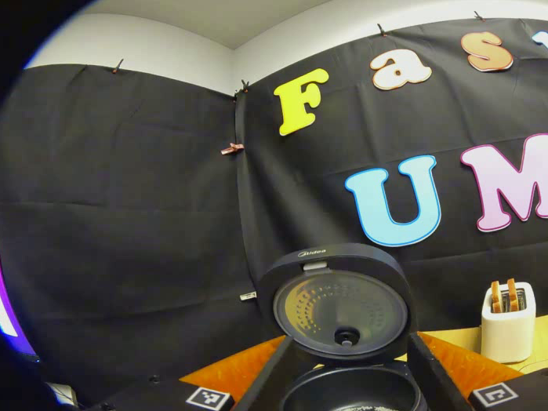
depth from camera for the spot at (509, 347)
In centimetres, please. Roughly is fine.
roughly 26 centimetres

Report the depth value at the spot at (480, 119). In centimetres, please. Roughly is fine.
roughly 57 centimetres

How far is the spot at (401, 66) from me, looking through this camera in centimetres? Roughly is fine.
roughly 76 centimetres

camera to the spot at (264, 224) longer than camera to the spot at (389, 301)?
yes

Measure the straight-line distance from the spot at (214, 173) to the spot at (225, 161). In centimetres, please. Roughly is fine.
roughly 10 centimetres

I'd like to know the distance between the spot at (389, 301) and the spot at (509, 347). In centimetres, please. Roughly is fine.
roughly 36 centimetres

